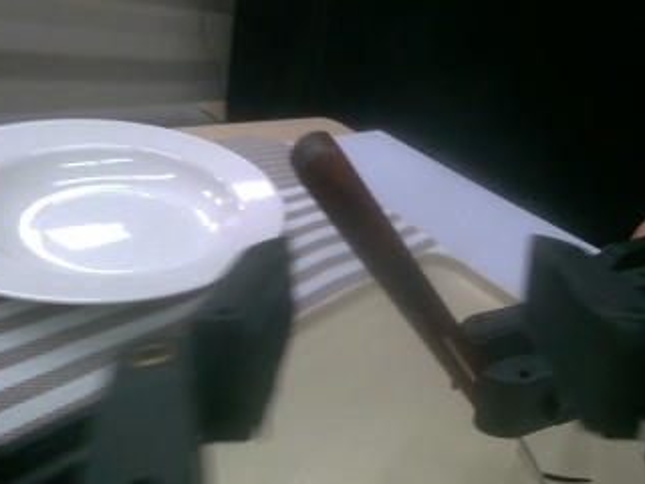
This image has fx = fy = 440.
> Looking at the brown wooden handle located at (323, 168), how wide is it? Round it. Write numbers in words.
one centimetre
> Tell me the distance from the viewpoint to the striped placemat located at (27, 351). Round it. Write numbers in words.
twenty-one centimetres
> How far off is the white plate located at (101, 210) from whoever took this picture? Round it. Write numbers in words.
thirty-one centimetres
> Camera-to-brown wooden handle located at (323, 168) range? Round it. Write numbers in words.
nine centimetres
